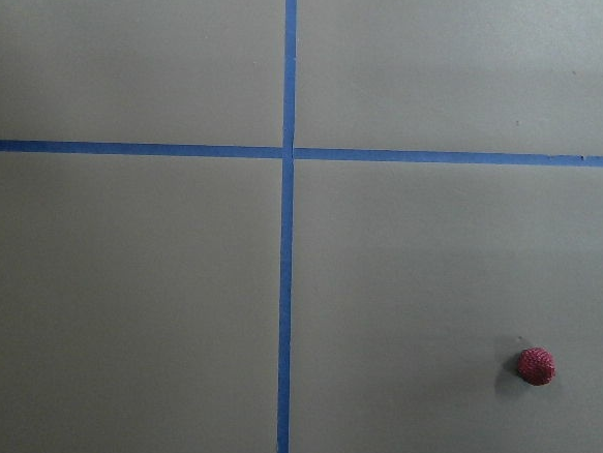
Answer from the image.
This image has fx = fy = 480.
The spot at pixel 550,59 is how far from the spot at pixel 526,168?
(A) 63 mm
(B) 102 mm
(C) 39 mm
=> (B) 102 mm
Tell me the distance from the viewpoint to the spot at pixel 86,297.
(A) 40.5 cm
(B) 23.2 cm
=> (A) 40.5 cm
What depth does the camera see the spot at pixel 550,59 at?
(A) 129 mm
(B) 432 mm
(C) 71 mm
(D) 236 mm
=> (B) 432 mm
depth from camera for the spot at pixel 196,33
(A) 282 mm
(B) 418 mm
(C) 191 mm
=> (B) 418 mm
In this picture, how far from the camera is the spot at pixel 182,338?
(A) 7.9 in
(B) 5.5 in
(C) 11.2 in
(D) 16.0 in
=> (D) 16.0 in
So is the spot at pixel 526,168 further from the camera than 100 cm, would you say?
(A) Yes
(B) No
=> (B) No
